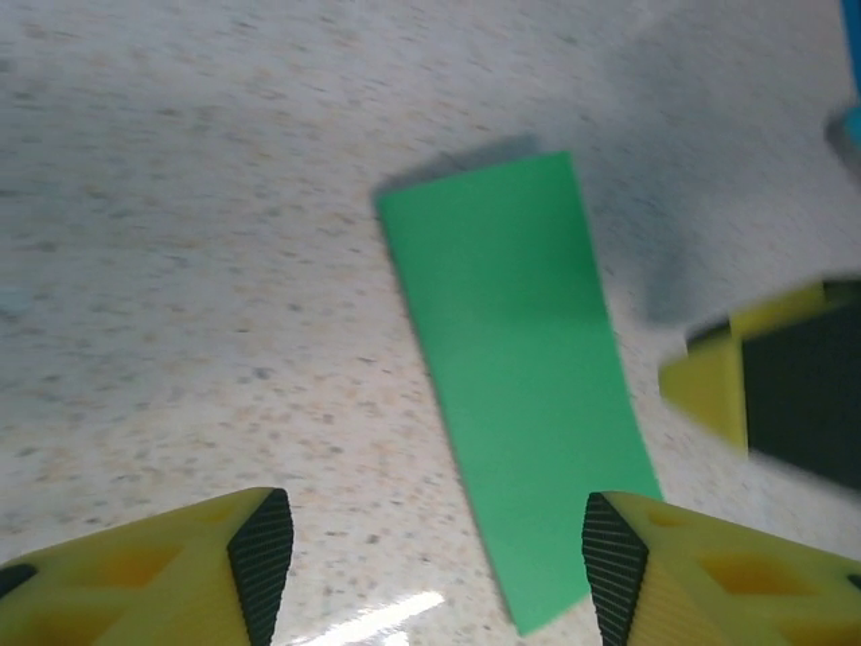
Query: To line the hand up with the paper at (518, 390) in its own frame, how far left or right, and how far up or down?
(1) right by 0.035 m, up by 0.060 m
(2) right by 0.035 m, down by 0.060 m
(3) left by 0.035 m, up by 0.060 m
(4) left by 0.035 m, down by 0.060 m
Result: (2)
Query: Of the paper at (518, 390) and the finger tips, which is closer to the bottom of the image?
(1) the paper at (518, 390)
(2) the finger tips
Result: (2)
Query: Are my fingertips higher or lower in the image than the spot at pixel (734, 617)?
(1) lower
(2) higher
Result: (2)
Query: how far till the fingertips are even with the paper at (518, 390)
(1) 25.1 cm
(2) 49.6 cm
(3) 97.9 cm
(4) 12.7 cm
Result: (4)
